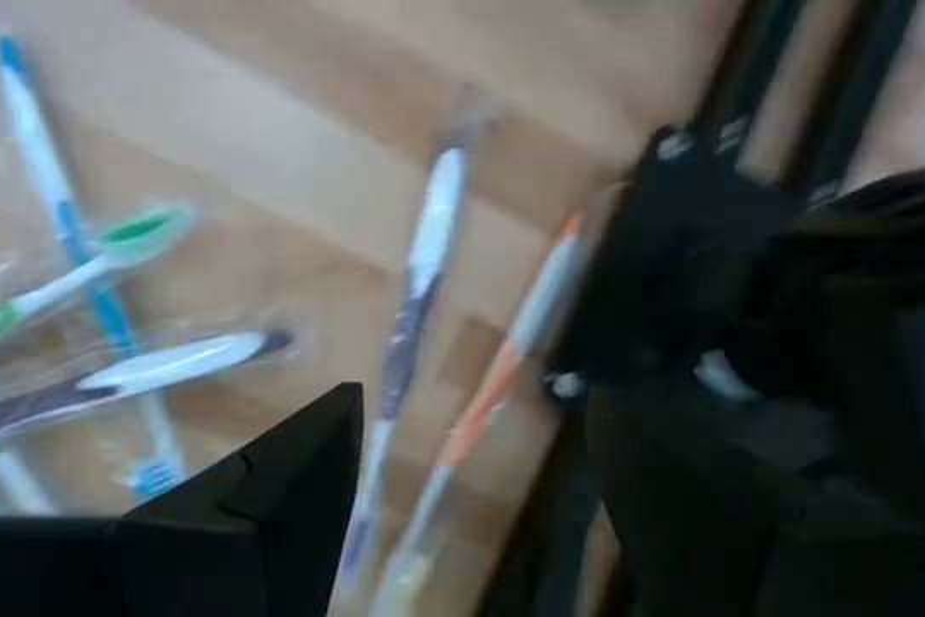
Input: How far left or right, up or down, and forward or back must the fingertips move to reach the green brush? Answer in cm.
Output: left by 11.3 cm, then up by 0.9 cm, then forward by 10.0 cm
